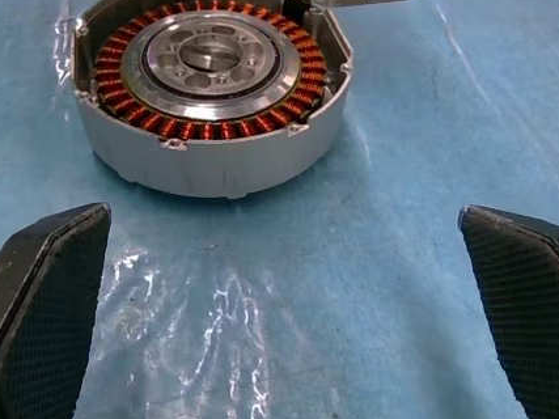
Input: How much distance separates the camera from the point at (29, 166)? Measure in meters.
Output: 0.166 m
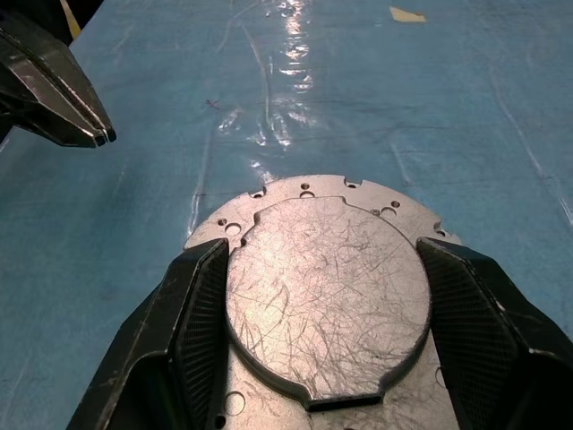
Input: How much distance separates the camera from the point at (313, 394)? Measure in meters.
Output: 0.071 m
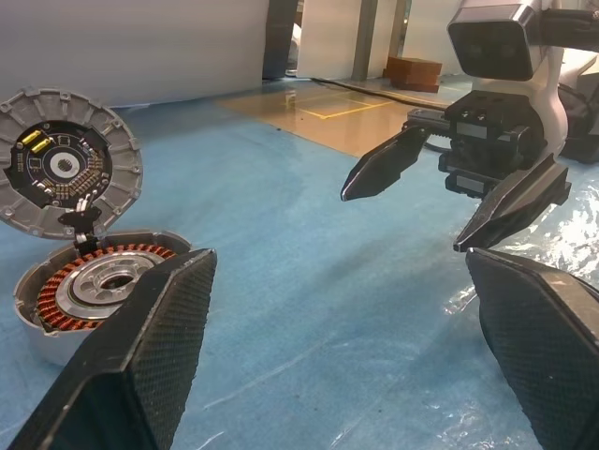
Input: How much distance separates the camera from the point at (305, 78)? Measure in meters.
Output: 0.902 m
